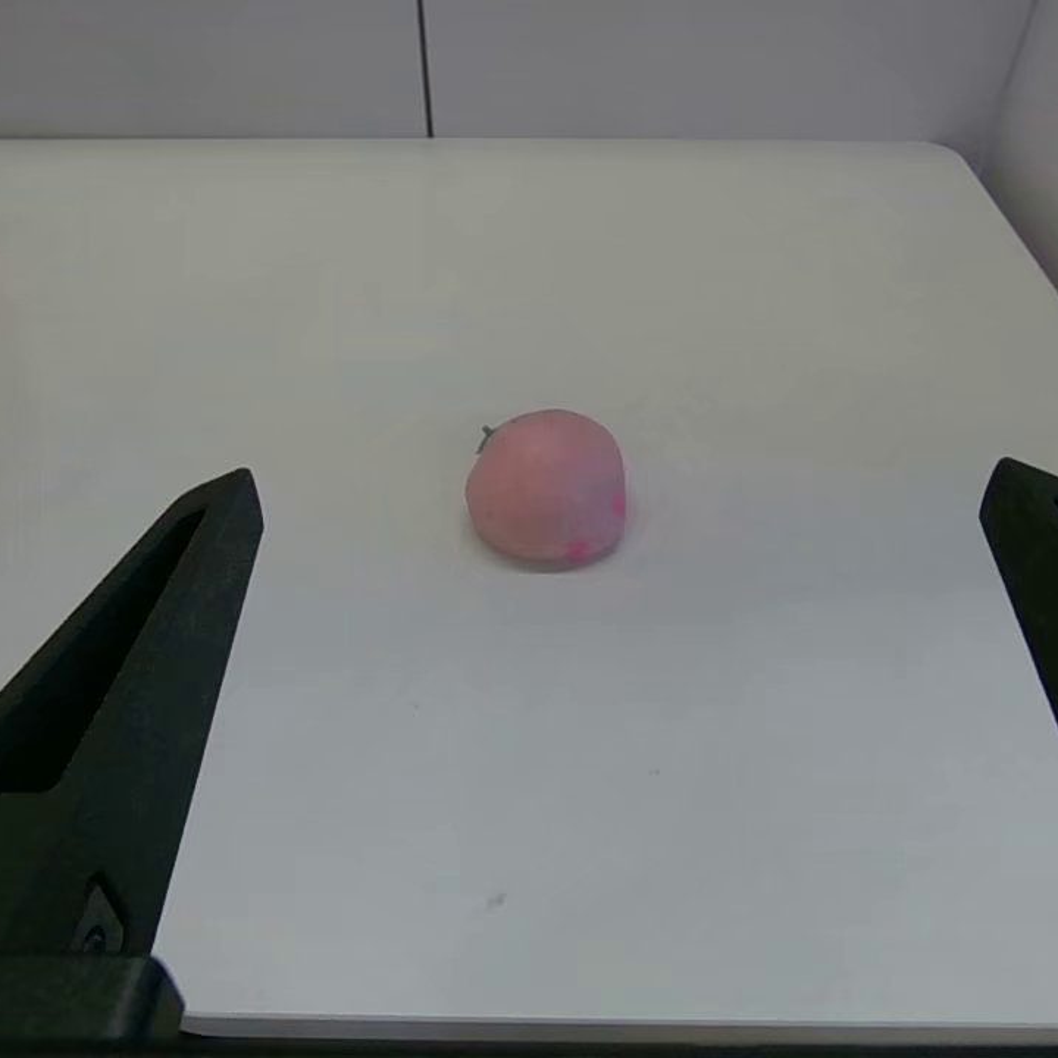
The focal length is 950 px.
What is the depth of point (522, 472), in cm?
34.1
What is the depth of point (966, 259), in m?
0.536
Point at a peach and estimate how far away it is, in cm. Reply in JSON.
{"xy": [547, 488], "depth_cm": 34.0}
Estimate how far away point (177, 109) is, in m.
0.663
